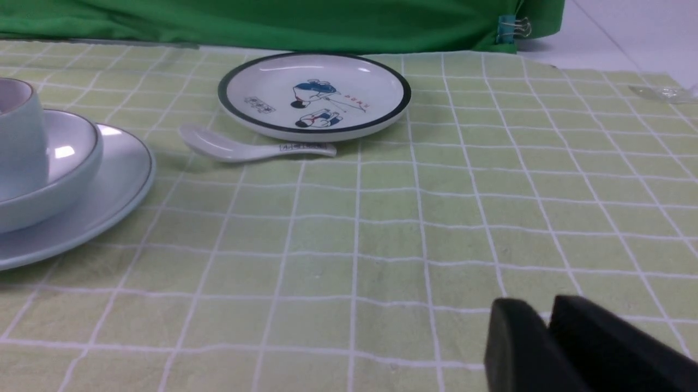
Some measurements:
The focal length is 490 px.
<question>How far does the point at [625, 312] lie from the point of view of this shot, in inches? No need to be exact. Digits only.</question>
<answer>12</answer>
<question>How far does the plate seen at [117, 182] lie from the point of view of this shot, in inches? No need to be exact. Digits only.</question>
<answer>15</answer>
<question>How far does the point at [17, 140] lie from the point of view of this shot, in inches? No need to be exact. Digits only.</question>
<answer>12</answer>
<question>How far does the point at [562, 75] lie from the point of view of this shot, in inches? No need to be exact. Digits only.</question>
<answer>24</answer>
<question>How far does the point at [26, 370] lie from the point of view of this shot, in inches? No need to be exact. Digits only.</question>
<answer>10</answer>
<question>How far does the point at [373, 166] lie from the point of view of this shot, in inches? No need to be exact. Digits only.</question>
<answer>17</answer>
